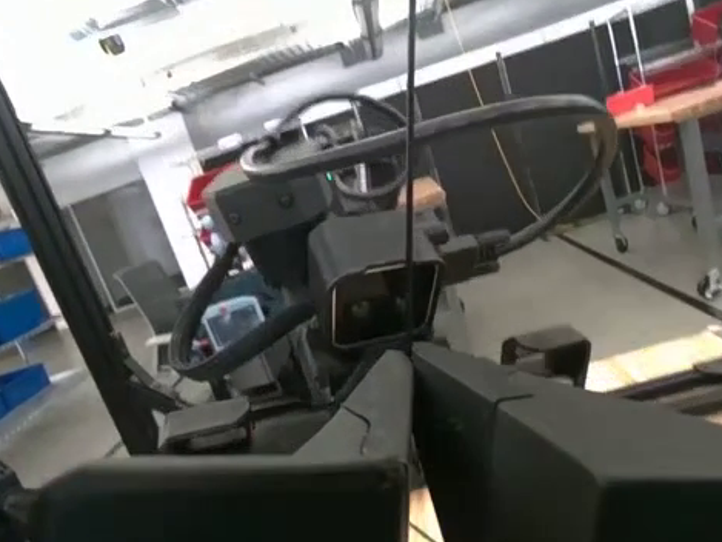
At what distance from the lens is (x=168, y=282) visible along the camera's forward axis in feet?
10.57

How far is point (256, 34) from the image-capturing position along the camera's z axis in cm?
457.8

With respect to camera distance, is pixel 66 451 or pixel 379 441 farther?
pixel 66 451

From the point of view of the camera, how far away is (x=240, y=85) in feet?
16.62

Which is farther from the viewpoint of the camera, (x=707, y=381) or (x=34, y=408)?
(x=34, y=408)

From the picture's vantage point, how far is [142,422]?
1.984 feet

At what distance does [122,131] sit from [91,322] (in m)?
5.00

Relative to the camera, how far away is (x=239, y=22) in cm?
436.8

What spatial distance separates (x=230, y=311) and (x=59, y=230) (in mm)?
1920

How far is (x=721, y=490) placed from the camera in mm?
36

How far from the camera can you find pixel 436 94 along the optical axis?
4702 millimetres

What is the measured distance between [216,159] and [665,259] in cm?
406.2

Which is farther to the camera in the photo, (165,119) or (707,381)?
(165,119)

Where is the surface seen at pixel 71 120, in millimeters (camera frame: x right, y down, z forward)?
(-2803, -1453, 4790)

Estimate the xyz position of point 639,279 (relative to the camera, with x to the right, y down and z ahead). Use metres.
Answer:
(1.760, 0.054, 3.125)

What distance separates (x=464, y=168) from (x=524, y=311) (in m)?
1.75

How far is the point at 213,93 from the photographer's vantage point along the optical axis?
510.8 cm
